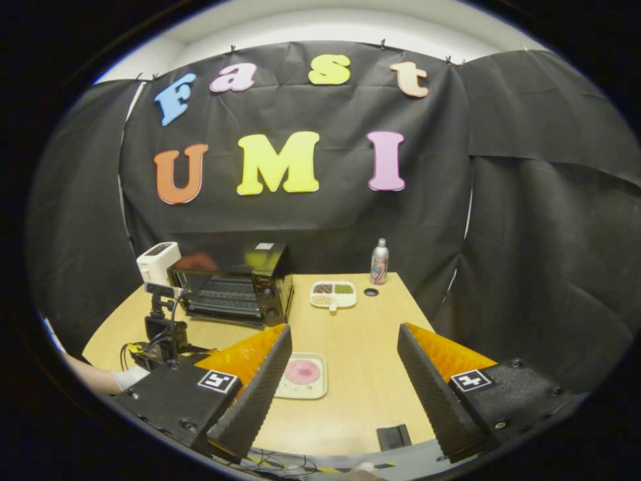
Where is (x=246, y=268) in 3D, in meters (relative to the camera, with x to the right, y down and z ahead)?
(-0.199, 0.082, 0.543)

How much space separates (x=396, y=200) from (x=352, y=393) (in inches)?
33.45

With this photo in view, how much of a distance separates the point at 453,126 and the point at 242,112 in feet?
3.340

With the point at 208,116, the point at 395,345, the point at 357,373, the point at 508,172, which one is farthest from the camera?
the point at 208,116

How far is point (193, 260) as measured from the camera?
1.955 feet

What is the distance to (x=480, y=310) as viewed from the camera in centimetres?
76.9

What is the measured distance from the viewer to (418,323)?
0.541m

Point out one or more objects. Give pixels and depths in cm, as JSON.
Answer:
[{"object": "oven", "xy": [240, 290], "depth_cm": 68.7}, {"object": "plate", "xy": [317, 384], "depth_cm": 36.1}]

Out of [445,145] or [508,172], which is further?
[445,145]

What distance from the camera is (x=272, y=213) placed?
2.997 feet

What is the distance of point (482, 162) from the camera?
0.729m

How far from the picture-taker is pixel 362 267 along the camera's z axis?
98.9 cm

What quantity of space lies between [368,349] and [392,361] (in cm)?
7.6

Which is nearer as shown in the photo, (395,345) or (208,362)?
(208,362)

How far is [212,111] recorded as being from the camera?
707 mm

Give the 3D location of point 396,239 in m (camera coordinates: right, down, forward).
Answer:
(0.353, -0.007, 0.951)

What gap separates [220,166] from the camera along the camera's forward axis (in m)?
0.813

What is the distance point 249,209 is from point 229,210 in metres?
0.092
